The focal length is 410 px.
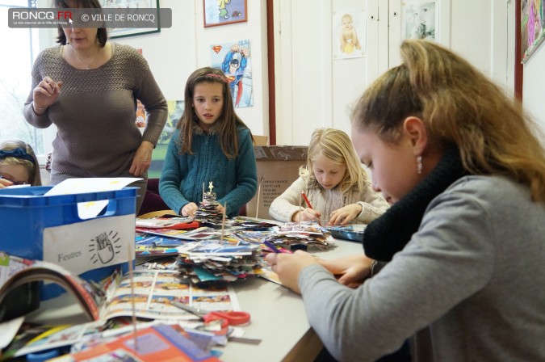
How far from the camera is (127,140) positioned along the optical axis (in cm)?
166

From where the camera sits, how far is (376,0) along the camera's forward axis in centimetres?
287

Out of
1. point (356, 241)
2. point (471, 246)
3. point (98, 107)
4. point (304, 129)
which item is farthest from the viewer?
point (304, 129)

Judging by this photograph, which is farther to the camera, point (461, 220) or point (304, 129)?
point (304, 129)

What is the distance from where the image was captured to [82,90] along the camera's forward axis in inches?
61.8

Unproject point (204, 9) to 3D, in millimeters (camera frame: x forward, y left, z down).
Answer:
(3254, 539, -1362)

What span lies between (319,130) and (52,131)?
114 inches

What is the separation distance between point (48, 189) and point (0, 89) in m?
3.13

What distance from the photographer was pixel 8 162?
1.89m

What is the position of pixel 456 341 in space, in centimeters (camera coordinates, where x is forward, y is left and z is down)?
(62, -28, 24)

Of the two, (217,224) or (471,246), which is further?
(217,224)

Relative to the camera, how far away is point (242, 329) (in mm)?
581

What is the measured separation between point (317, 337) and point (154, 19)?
11.2 feet

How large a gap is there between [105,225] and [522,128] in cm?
75

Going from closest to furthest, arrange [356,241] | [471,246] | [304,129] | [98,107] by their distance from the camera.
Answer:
1. [471,246]
2. [356,241]
3. [98,107]
4. [304,129]

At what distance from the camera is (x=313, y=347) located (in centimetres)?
61

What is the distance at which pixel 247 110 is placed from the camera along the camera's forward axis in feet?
10.5

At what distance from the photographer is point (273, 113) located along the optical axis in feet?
10.6

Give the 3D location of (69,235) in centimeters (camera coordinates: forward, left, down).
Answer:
(71, 35, 9)

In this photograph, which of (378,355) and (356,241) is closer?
(378,355)

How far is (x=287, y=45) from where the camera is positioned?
3139mm

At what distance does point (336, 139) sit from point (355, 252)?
761 millimetres

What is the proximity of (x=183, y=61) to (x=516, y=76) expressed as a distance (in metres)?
2.44
